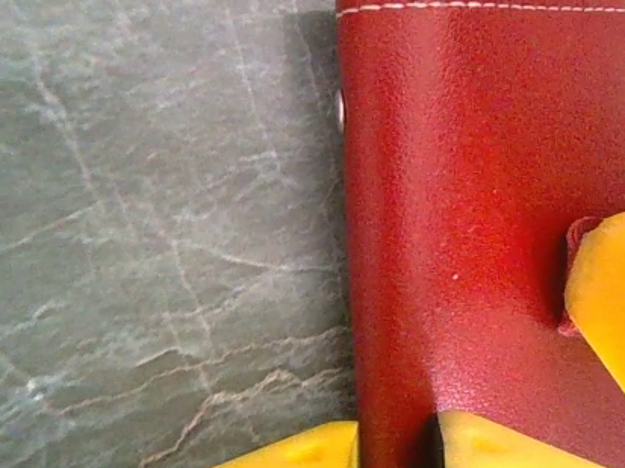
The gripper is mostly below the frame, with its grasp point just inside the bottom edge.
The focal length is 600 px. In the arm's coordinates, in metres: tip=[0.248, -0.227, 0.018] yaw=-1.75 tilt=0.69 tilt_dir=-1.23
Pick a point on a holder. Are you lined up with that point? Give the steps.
Holder: at (509, 194)
Spot straight below the gripper: (402, 446)
Gap right in the picture: about 0.016 m
Gap up in the picture: about 0.040 m
Picture right, in the arm's axes = (cos(yaw), sin(yaw)) = (cos(-1.75), sin(-1.75)) = (-0.178, -0.984)
Picture up, in the arm's axes = (-sin(yaw), cos(yaw)) = (0.984, -0.178)
Move = gap right * picture right + gap up * picture up = 0.016 * (-0.178, -0.984) + 0.040 * (0.984, -0.178) = (0.037, -0.023) m
New position = tip + move = (0.248, -0.227) + (0.037, -0.023) = (0.285, -0.250) m
Distance to move = sqrt(0.037^2 + (-0.023)^2) = 0.044 m
Lined up (within 0.02 m)? 0.044 >= 0.02, so no
